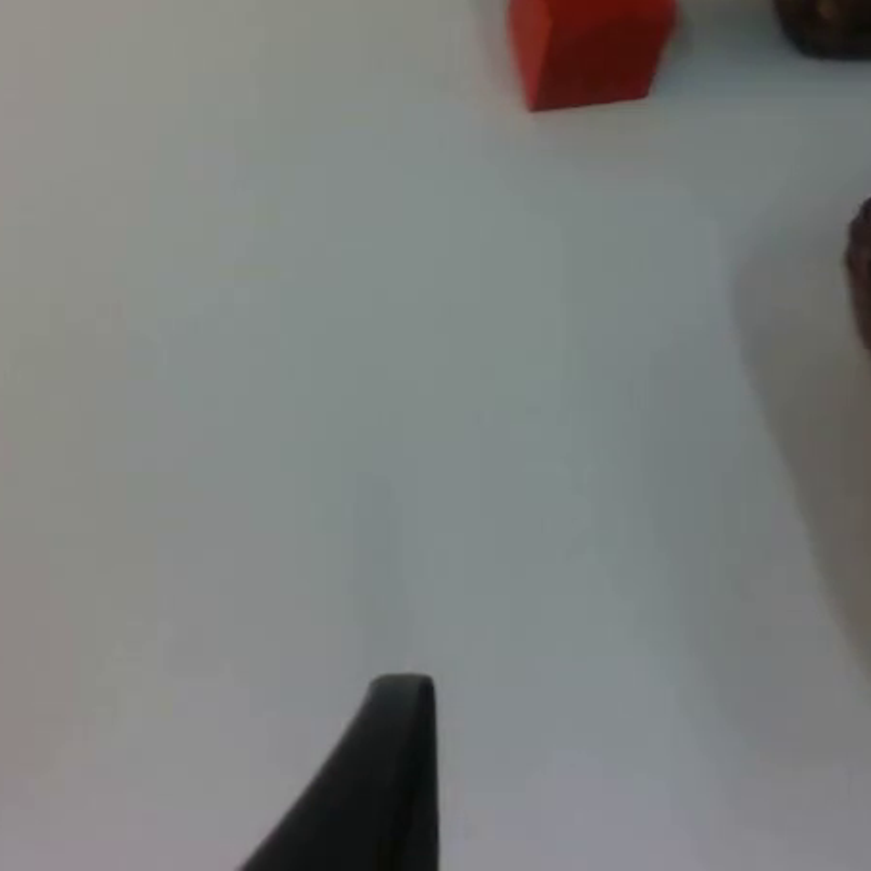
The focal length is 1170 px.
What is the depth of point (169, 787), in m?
0.356
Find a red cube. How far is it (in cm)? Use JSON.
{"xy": [593, 12], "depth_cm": 42.3}
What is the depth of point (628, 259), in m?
0.442
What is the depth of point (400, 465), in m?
0.403
